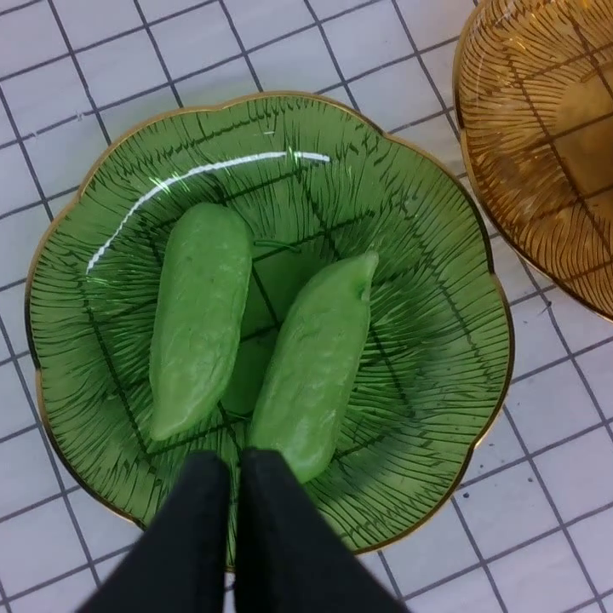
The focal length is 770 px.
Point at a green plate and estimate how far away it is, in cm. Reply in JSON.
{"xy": [338, 192], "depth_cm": 43.2}
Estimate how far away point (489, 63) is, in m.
0.450
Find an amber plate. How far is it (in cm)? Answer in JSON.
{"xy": [569, 62], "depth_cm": 46.6}
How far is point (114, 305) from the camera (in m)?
0.425
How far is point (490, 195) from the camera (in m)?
0.429
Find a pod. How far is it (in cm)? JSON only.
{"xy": [327, 326], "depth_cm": 38.0}
